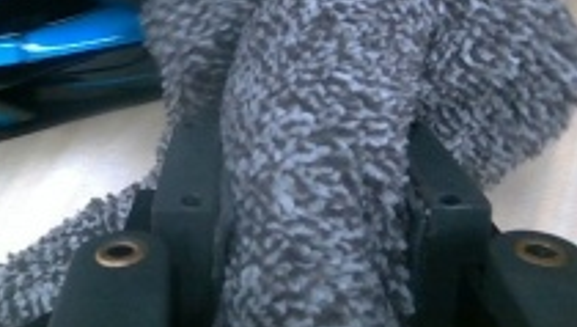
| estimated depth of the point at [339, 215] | 6.9 cm |
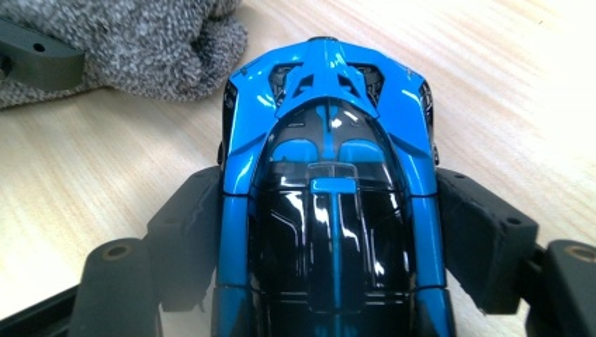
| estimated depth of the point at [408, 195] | 7.5 cm |
